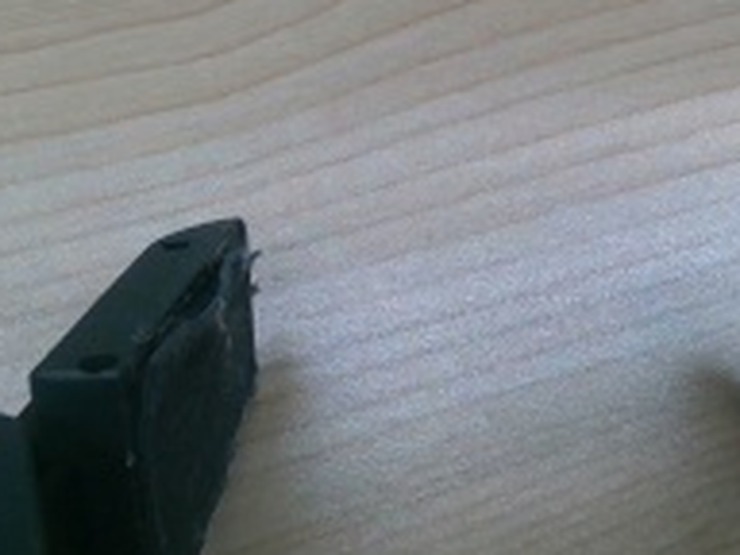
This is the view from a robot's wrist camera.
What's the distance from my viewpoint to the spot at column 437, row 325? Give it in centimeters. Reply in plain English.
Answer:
Along the camera's viewing axis, the spot at column 437, row 325 is 11.0 centimeters out.
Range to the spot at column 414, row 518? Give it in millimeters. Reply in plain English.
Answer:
The spot at column 414, row 518 appears at a camera distance of 100 millimeters.
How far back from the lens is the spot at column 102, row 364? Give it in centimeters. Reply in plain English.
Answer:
The spot at column 102, row 364 sits 6.8 centimeters from the camera.
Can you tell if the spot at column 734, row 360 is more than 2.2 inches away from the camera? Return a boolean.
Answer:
True
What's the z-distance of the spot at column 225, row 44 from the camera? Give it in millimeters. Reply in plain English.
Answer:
In this image, the depth of the spot at column 225, row 44 is roughly 134 millimeters.
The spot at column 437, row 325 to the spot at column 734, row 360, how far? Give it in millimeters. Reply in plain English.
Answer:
The spot at column 437, row 325 and the spot at column 734, row 360 are 39 millimeters apart.
